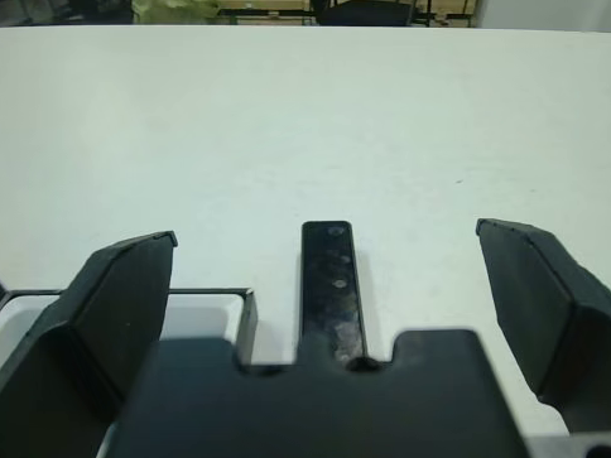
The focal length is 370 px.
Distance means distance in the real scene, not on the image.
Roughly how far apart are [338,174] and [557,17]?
2.664 m

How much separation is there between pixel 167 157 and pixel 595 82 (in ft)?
1.423

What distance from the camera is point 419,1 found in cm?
219.6

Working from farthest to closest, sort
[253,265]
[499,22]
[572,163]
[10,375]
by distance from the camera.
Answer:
[499,22]
[572,163]
[253,265]
[10,375]

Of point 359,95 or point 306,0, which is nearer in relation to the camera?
point 359,95

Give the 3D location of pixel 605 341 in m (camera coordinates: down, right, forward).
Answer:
(0.021, 0.057, 0.067)

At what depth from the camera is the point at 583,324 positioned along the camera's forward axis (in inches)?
2.78

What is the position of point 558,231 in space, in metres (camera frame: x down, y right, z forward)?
(0.001, 0.151, 0.216)

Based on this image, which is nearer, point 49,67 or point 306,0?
point 49,67

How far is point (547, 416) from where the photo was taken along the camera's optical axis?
0.449 ft

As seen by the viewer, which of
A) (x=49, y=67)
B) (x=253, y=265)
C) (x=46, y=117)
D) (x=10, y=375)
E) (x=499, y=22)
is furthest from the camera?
(x=499, y=22)

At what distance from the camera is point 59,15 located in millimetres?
3358

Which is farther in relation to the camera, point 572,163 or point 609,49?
point 609,49

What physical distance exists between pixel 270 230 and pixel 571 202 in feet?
0.641

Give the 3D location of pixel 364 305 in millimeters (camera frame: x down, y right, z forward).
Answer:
(38, 29, 180)

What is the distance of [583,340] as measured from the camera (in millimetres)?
71

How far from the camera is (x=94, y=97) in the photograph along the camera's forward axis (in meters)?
0.383

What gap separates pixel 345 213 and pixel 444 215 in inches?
2.46

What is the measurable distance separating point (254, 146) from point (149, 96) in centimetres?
15.2

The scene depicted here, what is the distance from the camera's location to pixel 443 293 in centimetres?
18.4

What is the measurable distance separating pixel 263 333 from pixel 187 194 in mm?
125

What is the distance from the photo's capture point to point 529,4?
216.1 centimetres

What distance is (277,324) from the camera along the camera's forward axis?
174 millimetres
